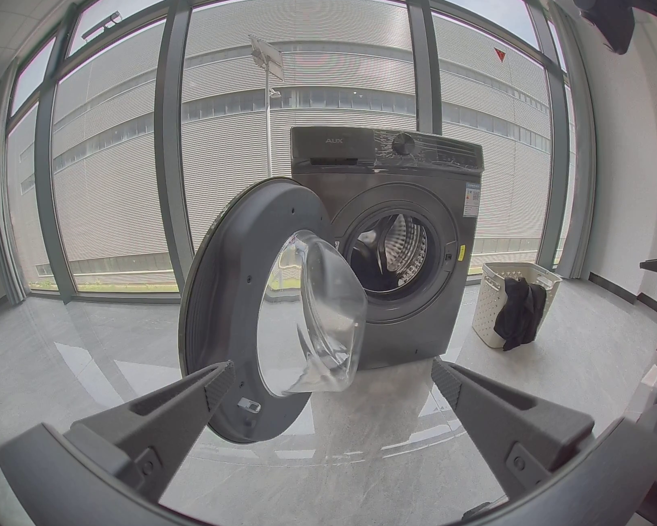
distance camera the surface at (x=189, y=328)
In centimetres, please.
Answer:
around 16.6 cm
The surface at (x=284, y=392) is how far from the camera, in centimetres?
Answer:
around 29.4 cm
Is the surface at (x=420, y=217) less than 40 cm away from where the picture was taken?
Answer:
no
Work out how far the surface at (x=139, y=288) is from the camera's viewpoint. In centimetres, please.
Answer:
around 124.0 cm
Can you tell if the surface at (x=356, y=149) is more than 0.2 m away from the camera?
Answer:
yes
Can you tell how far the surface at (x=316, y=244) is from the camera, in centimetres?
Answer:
around 35.5 cm
